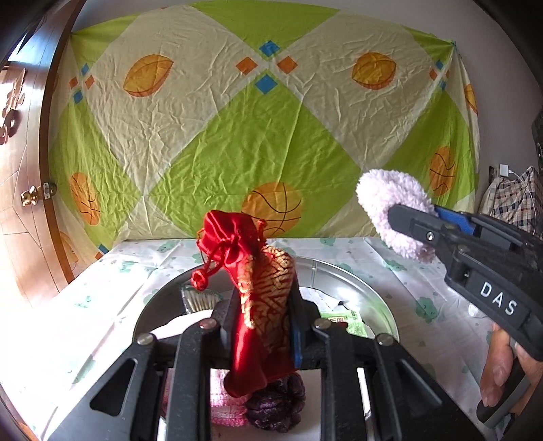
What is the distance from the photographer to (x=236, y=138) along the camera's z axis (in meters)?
0.411

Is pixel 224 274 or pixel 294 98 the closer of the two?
pixel 224 274

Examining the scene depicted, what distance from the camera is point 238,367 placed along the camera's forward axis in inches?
2.63

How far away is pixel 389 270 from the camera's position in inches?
14.53

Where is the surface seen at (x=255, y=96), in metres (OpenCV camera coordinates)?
(-0.021, -0.290, 0.378)

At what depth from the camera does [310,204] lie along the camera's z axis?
482mm

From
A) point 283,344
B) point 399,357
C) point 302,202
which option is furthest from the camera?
point 302,202

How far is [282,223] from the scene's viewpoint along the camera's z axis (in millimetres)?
503

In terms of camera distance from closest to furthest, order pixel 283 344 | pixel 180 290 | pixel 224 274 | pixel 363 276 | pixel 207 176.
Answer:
pixel 283 344 < pixel 180 290 < pixel 224 274 < pixel 363 276 < pixel 207 176

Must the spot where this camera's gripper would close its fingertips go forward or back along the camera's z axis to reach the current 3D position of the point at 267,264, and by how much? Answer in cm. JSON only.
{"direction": "back", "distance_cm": 2.1}

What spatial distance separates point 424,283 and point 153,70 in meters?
0.763

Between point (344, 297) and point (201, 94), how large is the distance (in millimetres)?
481

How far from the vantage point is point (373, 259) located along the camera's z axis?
0.419m

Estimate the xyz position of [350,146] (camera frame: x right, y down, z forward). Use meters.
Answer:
(0.196, -0.198, 0.422)

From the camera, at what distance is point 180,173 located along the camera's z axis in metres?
0.436

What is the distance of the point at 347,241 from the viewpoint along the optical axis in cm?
50.8

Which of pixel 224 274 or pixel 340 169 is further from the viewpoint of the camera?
pixel 340 169

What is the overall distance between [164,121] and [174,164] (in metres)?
0.108

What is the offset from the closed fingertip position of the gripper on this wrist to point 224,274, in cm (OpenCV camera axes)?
(-6.1, 2.8, 17.2)

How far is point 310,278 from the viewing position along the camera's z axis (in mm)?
304

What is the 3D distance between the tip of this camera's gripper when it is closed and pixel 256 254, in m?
0.026

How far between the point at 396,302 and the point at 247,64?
55.2 centimetres

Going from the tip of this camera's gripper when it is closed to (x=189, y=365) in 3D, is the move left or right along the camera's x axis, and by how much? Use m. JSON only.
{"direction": "left", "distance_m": 0.024}

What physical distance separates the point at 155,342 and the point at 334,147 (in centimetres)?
47.1

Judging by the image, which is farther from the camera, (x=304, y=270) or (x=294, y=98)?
(x=294, y=98)

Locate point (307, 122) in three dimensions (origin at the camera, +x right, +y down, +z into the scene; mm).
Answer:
(93, -238, 401)

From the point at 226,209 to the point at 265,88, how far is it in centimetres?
29.2
